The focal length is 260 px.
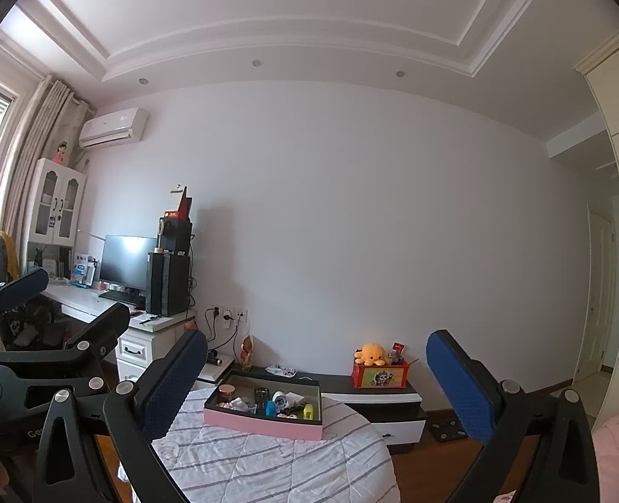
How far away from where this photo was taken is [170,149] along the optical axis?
1.78 metres

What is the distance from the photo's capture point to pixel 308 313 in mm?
1652

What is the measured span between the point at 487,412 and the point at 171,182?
2104 millimetres

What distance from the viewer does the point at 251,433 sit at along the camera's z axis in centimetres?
48.5

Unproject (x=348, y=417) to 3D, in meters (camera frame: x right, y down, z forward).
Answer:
(0.102, 0.442, 0.597)

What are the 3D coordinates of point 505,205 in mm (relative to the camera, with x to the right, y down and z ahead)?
(1616, -389, 1712)

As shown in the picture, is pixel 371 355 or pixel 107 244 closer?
pixel 371 355

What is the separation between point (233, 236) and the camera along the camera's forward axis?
66.96 inches

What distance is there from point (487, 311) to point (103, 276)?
292.0 centimetres

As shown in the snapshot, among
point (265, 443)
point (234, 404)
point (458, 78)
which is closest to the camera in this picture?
point (265, 443)

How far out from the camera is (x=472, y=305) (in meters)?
1.65

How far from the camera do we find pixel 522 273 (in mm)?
1662

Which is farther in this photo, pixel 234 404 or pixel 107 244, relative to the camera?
pixel 107 244

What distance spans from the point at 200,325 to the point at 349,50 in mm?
2151

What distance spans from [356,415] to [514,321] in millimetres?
1880

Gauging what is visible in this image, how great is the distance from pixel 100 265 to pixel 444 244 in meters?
2.74

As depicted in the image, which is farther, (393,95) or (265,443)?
(393,95)

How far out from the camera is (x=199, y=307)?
1659 millimetres

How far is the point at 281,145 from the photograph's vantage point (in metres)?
1.76

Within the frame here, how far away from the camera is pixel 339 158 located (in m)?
1.75

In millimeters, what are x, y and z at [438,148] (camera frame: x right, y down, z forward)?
(995, -811, 1754)

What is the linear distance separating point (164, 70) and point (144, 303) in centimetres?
185.6

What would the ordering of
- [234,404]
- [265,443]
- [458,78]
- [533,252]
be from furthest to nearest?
[533,252], [458,78], [234,404], [265,443]
